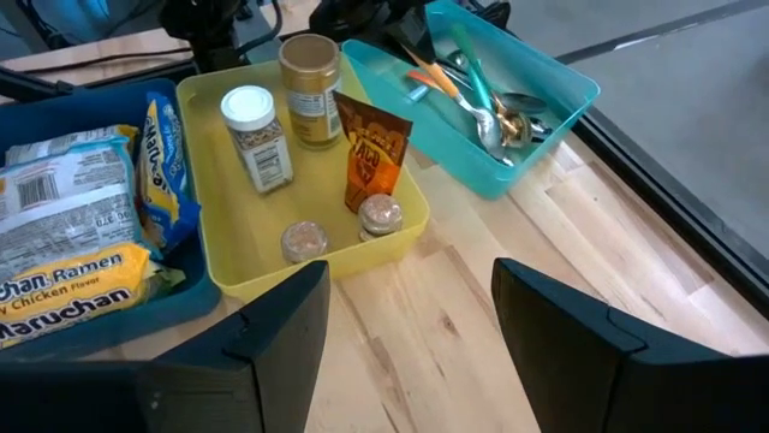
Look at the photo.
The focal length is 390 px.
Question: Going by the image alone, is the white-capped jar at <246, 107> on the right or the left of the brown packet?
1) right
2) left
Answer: 2

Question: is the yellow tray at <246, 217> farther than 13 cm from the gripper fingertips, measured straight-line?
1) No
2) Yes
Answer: 2

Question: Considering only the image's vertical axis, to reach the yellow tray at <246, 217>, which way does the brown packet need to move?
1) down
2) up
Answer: 1

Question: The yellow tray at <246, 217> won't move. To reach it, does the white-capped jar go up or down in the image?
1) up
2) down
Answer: 2

